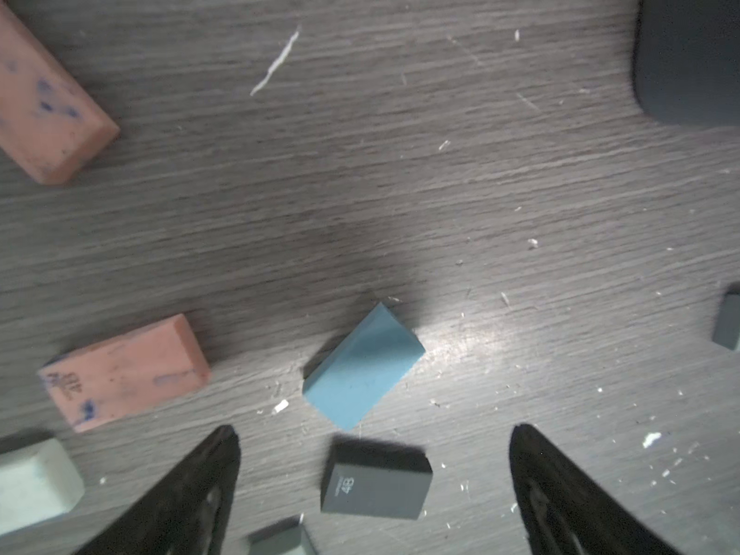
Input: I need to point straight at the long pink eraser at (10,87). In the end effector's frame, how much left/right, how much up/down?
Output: 3.8 inches left, then 3.6 inches up
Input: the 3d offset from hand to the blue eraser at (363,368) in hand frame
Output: 0.1 inches left, then 0.1 inches up, then 1.1 inches forward
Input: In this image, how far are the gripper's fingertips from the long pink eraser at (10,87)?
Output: about 5.4 inches
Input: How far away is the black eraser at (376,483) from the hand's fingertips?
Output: about 2.0 inches
